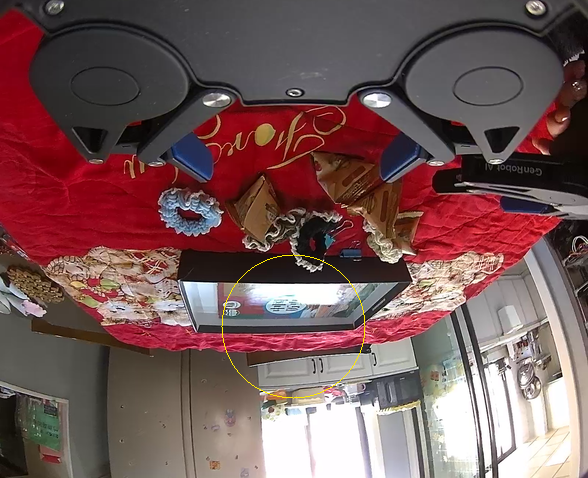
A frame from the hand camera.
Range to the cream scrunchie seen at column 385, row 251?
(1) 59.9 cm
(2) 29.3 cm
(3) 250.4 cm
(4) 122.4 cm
2
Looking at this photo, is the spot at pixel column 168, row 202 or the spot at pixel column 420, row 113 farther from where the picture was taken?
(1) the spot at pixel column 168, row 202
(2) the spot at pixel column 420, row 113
1
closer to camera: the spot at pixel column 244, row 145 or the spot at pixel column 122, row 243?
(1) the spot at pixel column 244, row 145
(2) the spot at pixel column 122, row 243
1
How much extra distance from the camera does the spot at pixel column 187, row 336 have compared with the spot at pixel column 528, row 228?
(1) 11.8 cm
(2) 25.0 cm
2
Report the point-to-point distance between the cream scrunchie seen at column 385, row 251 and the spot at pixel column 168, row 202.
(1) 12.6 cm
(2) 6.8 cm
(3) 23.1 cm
3
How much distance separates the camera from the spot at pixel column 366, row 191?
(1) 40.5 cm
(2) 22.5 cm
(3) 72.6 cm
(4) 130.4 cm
2
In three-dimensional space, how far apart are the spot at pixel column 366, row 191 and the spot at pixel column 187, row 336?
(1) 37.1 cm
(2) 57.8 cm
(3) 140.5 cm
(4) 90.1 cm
2
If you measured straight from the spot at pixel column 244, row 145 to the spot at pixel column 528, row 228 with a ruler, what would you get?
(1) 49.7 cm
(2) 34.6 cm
1
